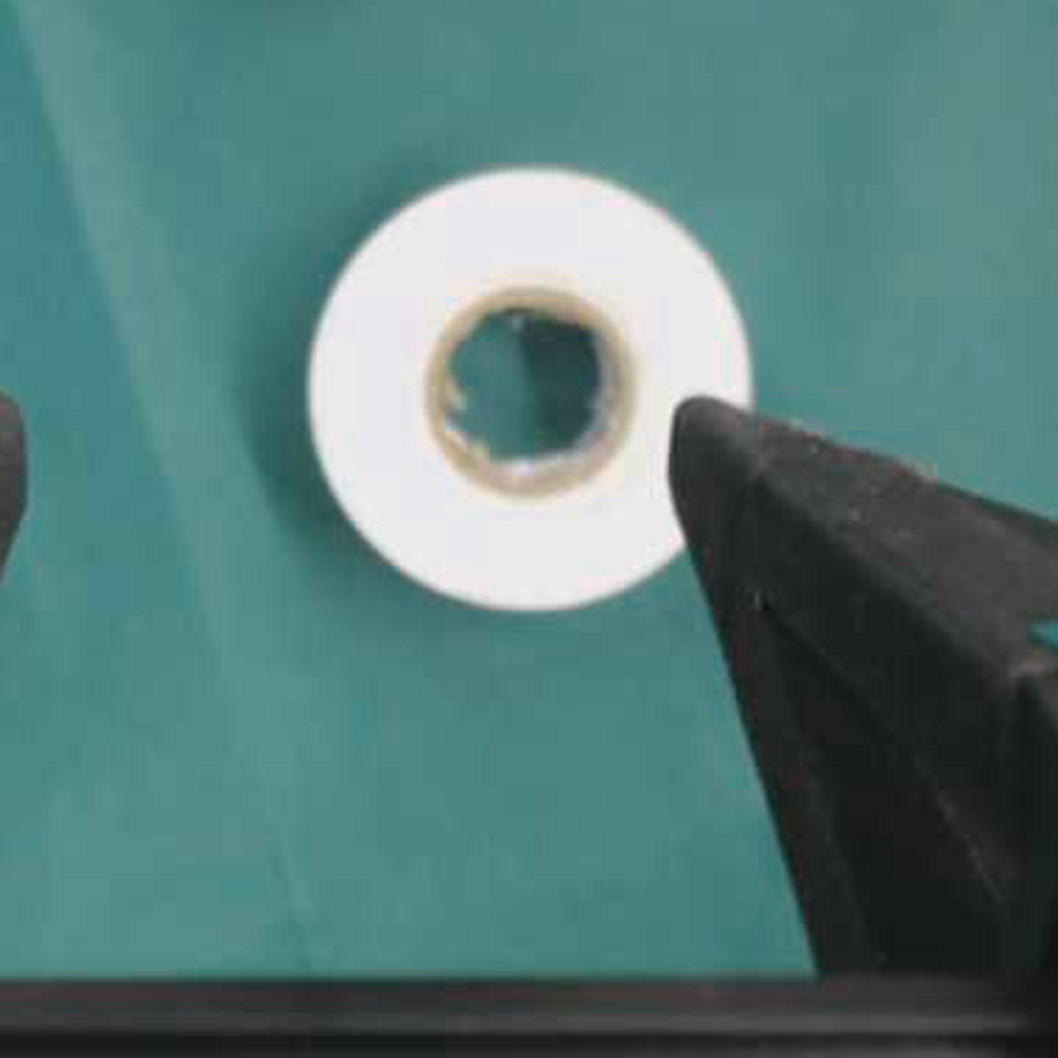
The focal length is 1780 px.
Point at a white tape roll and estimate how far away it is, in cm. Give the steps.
Position in the image: (552, 533)
Endpoints: (429, 586), (615, 185)
Apparent span = sqrt((615 - 429)**2 + (586 - 185)**2) = 442 px
Physical span ~ 7.8 cm
Depth = focal length * physical span / apparent span = 1780 * 7.8 / 442 = 31.4 cm
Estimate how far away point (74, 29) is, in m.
0.327
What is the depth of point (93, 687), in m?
0.336
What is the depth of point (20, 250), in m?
0.330
